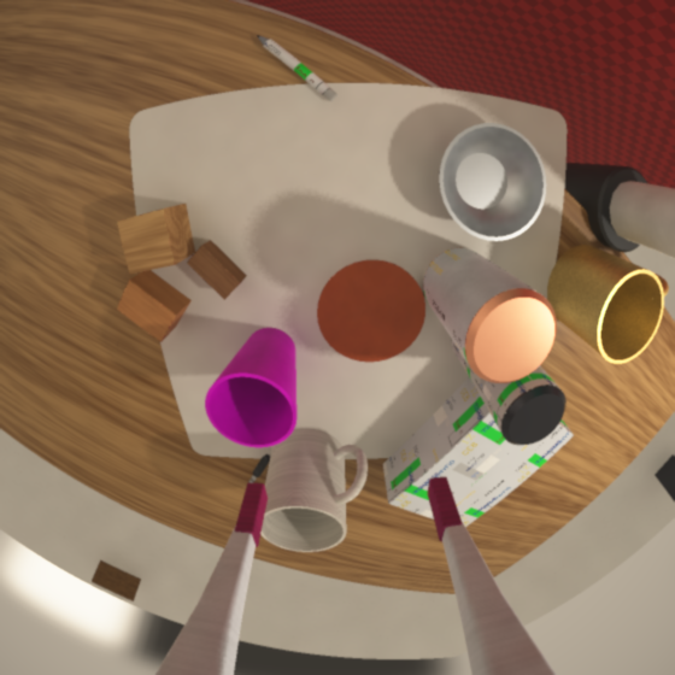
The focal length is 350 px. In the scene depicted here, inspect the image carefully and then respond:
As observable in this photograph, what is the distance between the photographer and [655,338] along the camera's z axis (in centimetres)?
33.2

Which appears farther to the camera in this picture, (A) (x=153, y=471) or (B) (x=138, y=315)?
(A) (x=153, y=471)

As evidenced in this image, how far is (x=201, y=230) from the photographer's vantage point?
283mm

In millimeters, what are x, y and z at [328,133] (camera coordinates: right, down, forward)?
(-7, -165, 249)

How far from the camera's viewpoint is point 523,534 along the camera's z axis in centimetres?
50.9

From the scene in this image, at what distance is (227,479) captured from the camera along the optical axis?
1.381ft

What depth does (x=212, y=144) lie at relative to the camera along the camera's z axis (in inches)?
9.82

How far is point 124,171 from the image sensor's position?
0.836 feet

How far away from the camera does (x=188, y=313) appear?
31.7cm

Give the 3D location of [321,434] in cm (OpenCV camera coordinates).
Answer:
(-1.8, 10.7, 37.4)

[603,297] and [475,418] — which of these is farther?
[475,418]

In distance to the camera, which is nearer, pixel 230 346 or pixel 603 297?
pixel 603 297

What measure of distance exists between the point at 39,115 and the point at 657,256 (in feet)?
6.161

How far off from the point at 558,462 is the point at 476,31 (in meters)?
0.776

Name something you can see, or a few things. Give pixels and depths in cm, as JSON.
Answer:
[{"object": "cup", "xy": [254, 399], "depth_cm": 30.3}, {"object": "can", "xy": [489, 315], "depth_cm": 18.7}, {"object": "bowl", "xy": [492, 181], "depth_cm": 26.0}, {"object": "coaster", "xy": [371, 310], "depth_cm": 31.3}, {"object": "cube", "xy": [157, 239], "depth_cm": 24.0}, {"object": "block", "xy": [216, 269], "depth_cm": 27.4}]

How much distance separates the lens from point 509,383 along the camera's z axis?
0.718 feet

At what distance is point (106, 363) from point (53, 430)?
0.688ft

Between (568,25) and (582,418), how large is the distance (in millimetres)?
584
